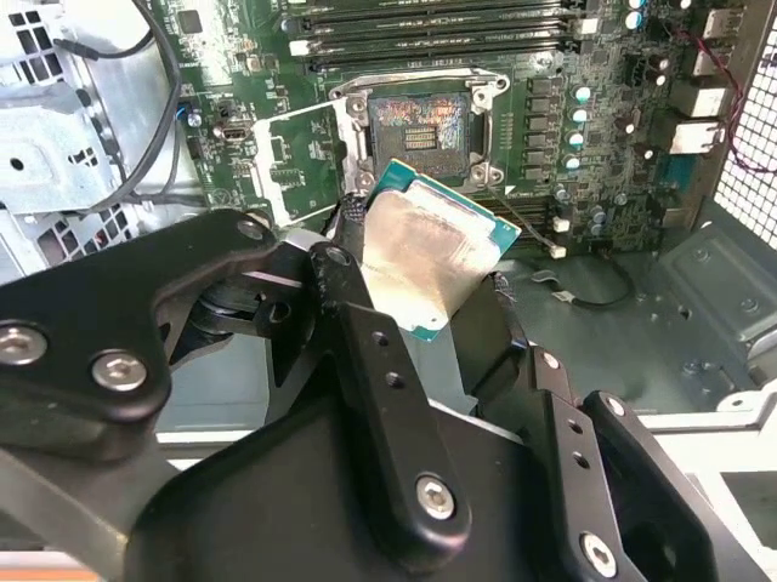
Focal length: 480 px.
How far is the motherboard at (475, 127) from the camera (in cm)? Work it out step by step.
True size ≈ 30.3 cm
Edge pixels: (187, 127), (724, 127)
Size in pixels = 724 − 187 = 537 px
Distance = focal length × true size ÷ size in pixels = 480 × 30.3 ÷ 537 = 27.1 cm
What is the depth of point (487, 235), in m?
0.14
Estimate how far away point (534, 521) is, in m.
0.07
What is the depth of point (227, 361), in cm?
27.9
